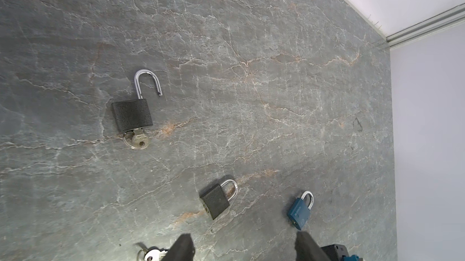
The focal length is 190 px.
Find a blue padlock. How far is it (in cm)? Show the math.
Pixel: (298, 210)
Edge pixels: (293, 224), (311, 192)
Span in the image = √((311 - 293)² + (224 - 192)²) = 37 px
Actual span ≈ 6.6 cm
Depth = focal length · actual span / span in the image = 190 · 6.6 / 37 = 33.9 cm
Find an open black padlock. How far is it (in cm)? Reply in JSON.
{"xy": [131, 114], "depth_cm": 19.1}
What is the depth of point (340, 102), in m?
0.435
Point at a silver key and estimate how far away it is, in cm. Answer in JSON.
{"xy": [153, 256], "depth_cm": 20.3}
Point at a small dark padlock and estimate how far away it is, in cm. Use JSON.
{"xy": [216, 202], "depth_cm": 23.6}
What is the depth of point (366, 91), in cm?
51.5
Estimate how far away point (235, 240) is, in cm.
26.0
